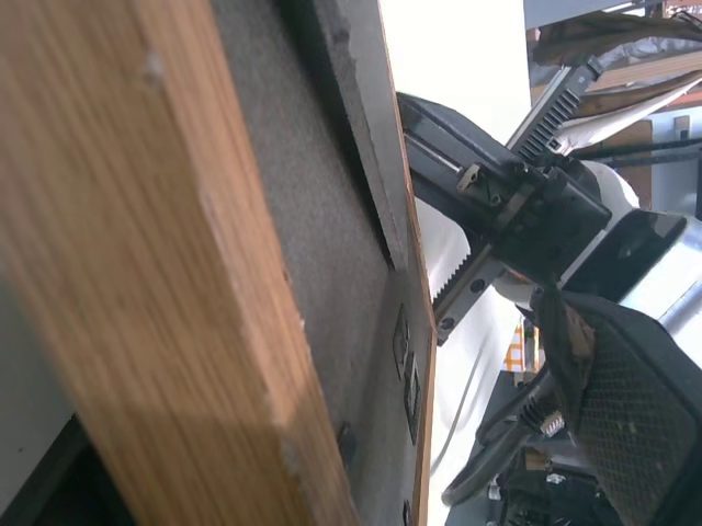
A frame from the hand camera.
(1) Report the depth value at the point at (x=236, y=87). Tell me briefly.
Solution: The depth is 6.1 cm.
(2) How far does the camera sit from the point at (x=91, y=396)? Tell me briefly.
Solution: It's about 5.5 cm away.
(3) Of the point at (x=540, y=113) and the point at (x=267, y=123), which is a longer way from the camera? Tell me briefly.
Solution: the point at (x=540, y=113)
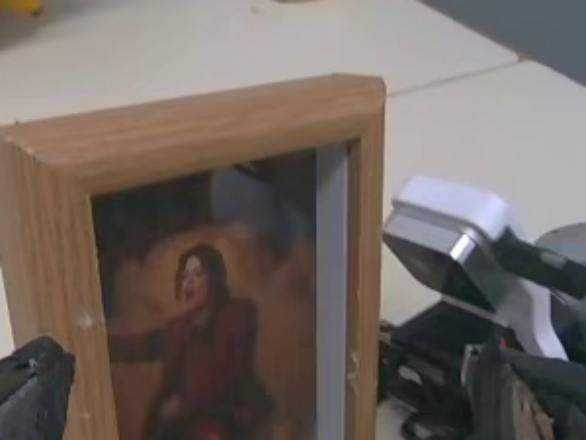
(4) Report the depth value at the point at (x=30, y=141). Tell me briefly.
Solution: The depth is 16.0 cm.
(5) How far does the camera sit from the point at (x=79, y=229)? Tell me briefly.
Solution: It's about 15.9 cm away.
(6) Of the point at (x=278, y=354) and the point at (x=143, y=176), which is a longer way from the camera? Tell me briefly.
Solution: the point at (x=278, y=354)
